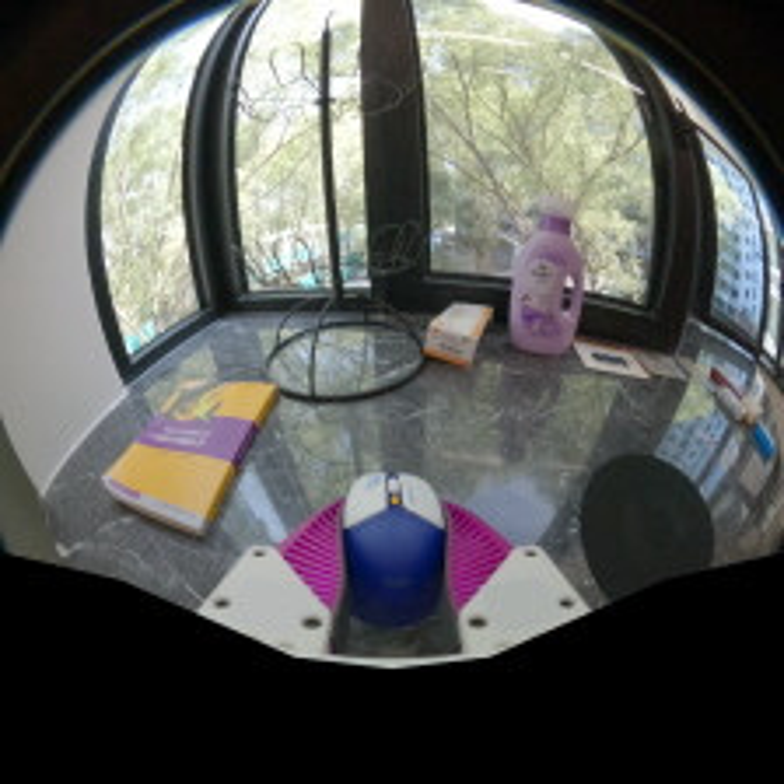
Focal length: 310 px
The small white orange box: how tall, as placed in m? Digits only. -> 0.056
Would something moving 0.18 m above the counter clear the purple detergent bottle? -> no
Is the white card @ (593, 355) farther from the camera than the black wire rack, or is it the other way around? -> black wire rack
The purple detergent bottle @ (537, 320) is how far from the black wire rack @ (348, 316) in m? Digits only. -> 0.379
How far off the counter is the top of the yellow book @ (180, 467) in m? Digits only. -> 0.022
